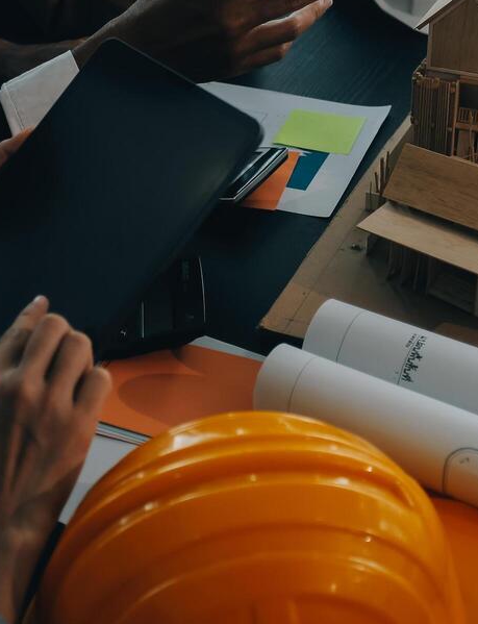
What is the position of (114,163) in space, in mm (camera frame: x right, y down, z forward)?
(-93, -111, 691)

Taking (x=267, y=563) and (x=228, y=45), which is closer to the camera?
(x=267, y=563)

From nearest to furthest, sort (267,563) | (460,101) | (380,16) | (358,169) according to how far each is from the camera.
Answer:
(267,563), (460,101), (358,169), (380,16)

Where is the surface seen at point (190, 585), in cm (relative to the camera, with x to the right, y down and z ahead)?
(-3, 14, 50)

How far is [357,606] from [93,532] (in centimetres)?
15

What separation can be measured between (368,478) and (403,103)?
2.19 ft

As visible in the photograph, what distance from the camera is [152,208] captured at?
65 centimetres

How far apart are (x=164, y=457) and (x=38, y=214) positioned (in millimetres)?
247

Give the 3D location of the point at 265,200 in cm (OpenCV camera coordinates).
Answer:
(3, -12, 96)

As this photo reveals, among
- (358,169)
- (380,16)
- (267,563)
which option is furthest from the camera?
(380,16)

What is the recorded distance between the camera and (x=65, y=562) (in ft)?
1.78

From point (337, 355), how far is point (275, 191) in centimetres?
29

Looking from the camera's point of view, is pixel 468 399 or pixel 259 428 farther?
pixel 468 399

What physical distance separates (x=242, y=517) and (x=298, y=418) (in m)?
0.08

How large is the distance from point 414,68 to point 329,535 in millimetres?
814

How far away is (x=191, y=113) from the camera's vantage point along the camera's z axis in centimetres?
68

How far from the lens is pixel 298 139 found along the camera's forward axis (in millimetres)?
1057

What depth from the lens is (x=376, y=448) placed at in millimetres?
609

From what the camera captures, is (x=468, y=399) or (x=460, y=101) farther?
(x=460, y=101)

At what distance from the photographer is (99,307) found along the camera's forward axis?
617 mm

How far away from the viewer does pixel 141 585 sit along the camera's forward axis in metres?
0.51

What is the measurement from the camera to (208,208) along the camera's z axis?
637 mm

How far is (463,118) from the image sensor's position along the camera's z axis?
85 centimetres
